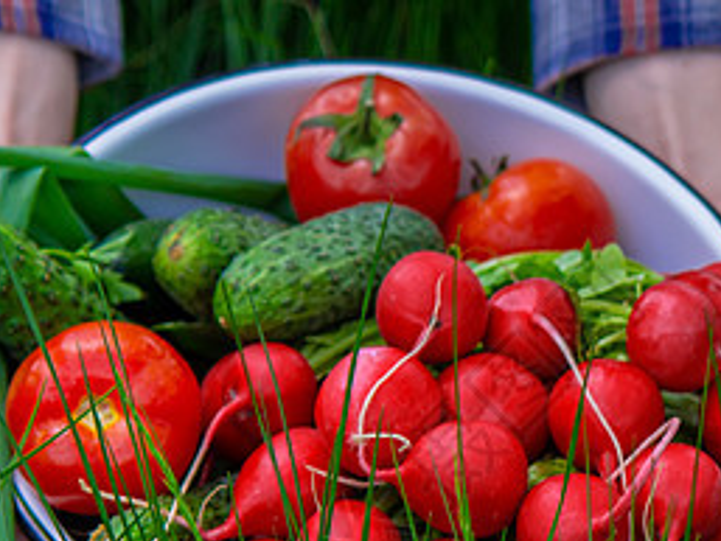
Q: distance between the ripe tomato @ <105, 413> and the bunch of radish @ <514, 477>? 153 millimetres.
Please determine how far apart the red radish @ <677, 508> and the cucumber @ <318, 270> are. 167 millimetres.
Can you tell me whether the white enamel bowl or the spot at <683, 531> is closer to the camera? The spot at <683, 531>.
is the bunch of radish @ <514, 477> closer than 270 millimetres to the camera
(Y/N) N.
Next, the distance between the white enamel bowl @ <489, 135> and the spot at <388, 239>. 107 millimetres.
